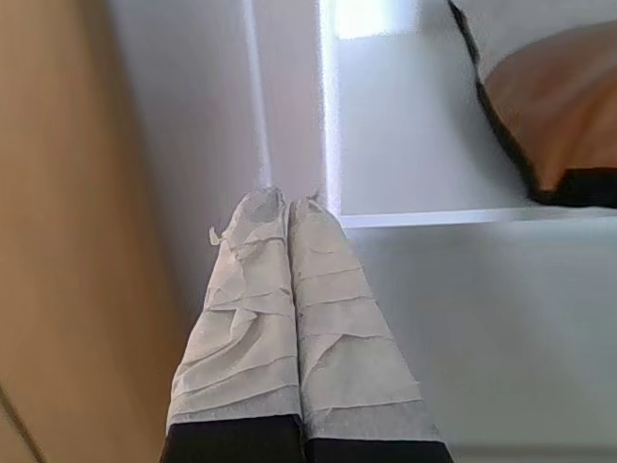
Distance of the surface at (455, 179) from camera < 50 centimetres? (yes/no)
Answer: no
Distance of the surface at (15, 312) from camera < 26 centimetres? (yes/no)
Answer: no
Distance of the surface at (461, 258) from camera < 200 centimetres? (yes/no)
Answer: yes
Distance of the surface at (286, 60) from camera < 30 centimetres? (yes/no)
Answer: no
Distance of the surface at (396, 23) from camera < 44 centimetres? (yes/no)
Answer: no
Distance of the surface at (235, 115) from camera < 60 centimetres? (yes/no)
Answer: yes
